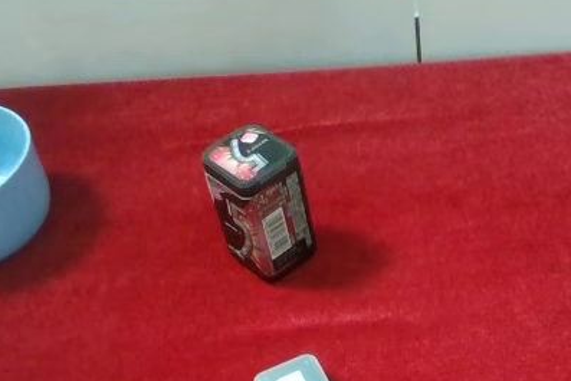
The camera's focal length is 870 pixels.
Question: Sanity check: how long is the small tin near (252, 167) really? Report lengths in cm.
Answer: 9 centimeters

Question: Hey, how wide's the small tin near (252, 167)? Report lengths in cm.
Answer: 5 centimeters

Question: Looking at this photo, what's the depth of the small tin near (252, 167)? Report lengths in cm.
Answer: 47 centimeters

